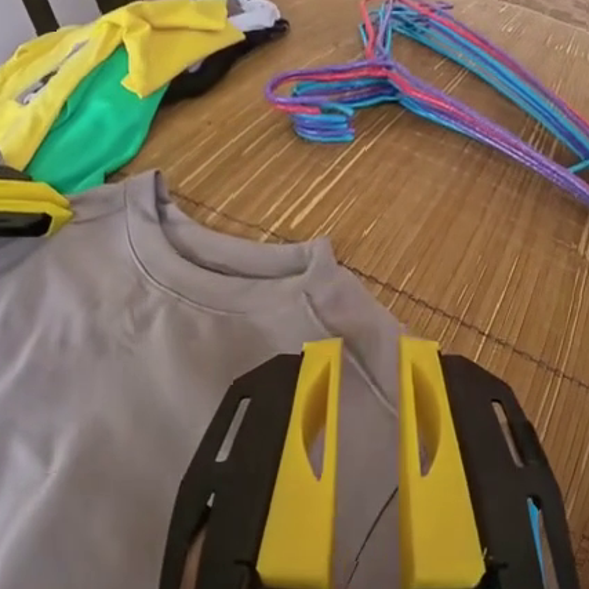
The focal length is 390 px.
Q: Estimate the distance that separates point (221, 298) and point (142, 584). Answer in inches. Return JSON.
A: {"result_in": 7.5}
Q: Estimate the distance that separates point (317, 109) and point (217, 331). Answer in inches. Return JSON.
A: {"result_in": 8.1}
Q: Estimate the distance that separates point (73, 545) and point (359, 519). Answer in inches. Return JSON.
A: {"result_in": 7.2}
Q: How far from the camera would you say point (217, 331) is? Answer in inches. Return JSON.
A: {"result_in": 10.2}
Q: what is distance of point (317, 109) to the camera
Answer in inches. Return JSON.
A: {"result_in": 12.6}
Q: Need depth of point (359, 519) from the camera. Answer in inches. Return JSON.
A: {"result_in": 7.1}
